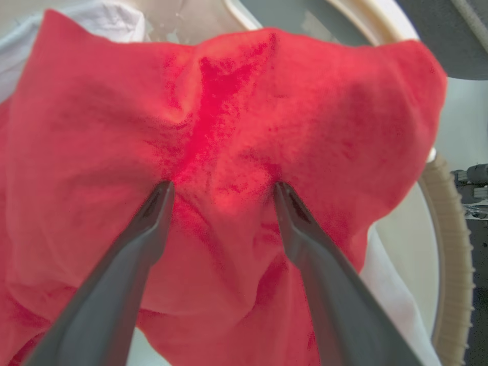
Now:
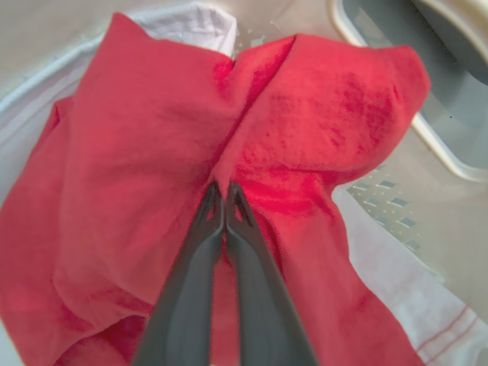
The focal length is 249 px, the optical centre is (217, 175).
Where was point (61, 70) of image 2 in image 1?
out of view
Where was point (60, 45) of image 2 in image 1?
out of view
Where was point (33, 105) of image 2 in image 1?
out of view
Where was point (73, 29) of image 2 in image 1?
out of view
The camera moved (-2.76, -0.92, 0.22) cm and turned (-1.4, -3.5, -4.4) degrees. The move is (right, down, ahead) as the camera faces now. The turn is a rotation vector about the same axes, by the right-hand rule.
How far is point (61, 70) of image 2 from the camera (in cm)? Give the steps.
In image 1: out of view, so can't triangulate
Depth by eye ≈ 9.0 cm
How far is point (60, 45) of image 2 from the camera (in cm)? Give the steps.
In image 1: out of view, so can't triangulate
Depth by eye ≈ 8.6 cm
